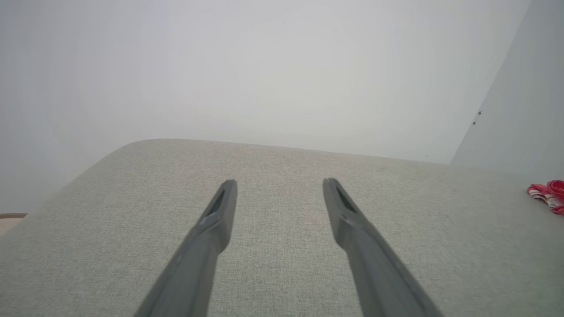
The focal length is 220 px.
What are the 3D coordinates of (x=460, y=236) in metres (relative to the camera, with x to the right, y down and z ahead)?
(0.258, 0.125, 0.300)

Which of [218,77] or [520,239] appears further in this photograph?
[218,77]

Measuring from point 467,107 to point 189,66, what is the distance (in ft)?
2.874

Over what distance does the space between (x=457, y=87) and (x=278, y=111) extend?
565 millimetres

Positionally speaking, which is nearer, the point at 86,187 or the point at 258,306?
the point at 258,306

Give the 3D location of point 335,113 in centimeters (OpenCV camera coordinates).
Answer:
(16.8, -11.4, 67.2)

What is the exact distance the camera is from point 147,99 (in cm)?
60.9

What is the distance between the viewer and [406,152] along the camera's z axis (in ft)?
2.508

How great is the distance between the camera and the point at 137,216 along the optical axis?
0.283 m

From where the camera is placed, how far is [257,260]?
0.240 metres

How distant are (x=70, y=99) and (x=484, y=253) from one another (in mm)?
959

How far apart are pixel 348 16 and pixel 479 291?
580mm

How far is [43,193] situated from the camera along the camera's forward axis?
0.716 m

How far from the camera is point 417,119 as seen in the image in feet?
2.309

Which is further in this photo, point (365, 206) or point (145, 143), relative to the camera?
point (145, 143)

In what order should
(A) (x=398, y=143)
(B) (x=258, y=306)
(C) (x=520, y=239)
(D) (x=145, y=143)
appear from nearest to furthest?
1. (B) (x=258, y=306)
2. (C) (x=520, y=239)
3. (D) (x=145, y=143)
4. (A) (x=398, y=143)

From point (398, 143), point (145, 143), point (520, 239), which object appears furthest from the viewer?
point (398, 143)

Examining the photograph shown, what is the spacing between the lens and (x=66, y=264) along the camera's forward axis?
217 mm

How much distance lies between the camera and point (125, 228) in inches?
10.39

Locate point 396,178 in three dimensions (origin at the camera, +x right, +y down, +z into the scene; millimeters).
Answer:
(228, 57, 424)

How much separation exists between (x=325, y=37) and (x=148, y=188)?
0.525 meters

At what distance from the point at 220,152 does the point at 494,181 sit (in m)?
0.632

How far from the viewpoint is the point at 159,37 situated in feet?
1.734
